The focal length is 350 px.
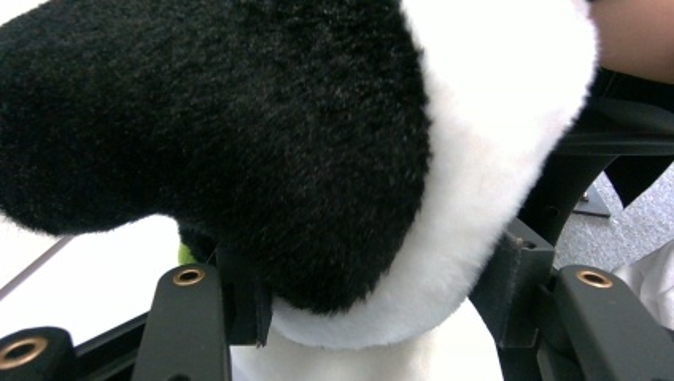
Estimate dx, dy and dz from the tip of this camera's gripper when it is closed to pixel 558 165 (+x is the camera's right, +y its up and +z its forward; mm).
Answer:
(246, 36, 282)

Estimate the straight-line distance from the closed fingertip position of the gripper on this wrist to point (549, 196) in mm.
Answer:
410

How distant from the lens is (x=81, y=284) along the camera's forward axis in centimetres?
23.4

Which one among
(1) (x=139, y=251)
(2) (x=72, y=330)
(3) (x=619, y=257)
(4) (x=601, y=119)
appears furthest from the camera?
(3) (x=619, y=257)

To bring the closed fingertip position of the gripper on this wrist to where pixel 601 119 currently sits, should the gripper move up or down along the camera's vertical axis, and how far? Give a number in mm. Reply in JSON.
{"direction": "up", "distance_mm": 85}

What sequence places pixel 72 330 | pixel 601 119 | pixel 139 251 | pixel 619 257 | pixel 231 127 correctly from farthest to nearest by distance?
pixel 619 257 > pixel 601 119 > pixel 139 251 > pixel 72 330 > pixel 231 127

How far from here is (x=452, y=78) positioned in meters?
0.071

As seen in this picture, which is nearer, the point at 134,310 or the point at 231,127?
the point at 231,127

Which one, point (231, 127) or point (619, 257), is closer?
point (231, 127)

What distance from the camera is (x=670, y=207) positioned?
4.381ft

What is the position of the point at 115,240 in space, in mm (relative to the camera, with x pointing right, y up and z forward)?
(-169, -38, 261)

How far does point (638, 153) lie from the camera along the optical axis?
381 mm

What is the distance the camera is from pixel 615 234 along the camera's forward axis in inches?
47.72

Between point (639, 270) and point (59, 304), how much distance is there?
51.4 cm

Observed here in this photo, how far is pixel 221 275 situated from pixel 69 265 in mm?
243

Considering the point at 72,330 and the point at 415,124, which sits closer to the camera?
the point at 415,124

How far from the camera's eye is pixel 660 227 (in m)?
1.248

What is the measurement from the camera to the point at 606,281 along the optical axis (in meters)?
0.067

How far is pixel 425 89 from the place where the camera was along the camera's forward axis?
71 mm

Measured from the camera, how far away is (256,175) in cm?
6.8

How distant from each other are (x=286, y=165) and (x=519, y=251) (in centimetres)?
5.1

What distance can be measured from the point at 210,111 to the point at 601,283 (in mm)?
83

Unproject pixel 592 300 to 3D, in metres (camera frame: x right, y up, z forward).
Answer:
(0.045, -0.020, 0.061)

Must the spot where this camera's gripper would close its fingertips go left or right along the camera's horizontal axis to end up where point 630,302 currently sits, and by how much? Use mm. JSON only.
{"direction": "right", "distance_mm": 43}

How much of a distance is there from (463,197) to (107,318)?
238 millimetres

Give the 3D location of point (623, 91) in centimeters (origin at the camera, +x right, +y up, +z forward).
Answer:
(35.6, 12.3, 42.4)

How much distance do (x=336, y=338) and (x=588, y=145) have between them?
1.231ft
